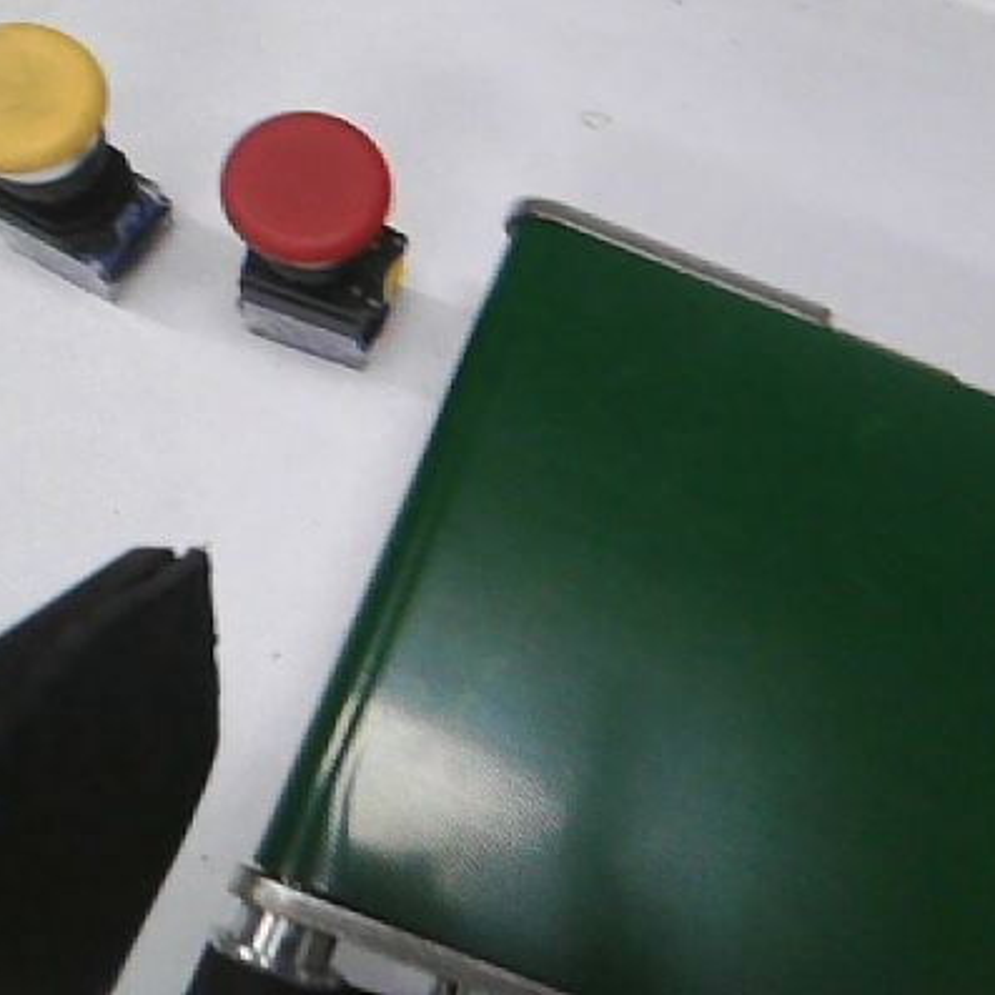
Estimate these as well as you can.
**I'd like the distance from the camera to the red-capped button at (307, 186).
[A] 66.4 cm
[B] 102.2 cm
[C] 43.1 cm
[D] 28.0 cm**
D

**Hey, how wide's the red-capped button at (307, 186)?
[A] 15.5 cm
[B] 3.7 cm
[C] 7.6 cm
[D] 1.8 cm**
B

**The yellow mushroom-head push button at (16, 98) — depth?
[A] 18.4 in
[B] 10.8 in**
B

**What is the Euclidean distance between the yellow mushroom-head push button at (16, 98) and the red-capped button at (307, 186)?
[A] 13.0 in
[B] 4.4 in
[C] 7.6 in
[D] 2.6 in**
D

